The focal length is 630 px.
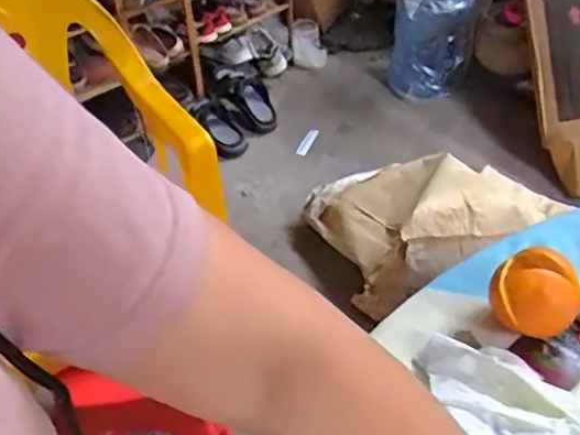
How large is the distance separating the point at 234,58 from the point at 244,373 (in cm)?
226.1

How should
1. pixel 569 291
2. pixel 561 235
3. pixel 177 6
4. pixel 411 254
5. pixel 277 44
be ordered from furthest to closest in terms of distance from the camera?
pixel 277 44, pixel 177 6, pixel 411 254, pixel 561 235, pixel 569 291

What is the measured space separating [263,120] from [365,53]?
2.256 feet

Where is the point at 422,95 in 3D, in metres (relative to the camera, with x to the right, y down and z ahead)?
(0.511, -0.471, 2.395)

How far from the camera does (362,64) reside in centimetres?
271.2

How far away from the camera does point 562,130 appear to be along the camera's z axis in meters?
2.05

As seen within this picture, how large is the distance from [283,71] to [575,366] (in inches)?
84.34

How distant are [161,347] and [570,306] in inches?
14.38

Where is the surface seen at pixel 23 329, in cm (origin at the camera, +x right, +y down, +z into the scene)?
(-9.7, 4.1, 24.5)

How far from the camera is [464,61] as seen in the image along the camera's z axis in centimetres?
217.9

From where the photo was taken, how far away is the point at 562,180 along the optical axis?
1975mm

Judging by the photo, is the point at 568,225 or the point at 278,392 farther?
the point at 568,225

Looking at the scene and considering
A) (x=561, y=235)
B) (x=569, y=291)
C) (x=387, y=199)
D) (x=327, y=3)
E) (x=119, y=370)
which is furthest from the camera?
(x=327, y=3)

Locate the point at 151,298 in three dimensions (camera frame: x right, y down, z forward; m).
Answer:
(-0.053, 0.031, 0.251)

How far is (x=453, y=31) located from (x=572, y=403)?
6.271 feet

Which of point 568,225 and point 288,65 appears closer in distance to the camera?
point 568,225

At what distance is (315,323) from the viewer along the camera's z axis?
0.922ft

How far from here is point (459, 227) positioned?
1376 millimetres

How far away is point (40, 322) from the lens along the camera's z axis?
0.24 m

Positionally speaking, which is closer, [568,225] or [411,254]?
[568,225]

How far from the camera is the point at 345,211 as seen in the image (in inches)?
68.10

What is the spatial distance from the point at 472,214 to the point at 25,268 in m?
1.29

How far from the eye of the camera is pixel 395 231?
5.245 feet
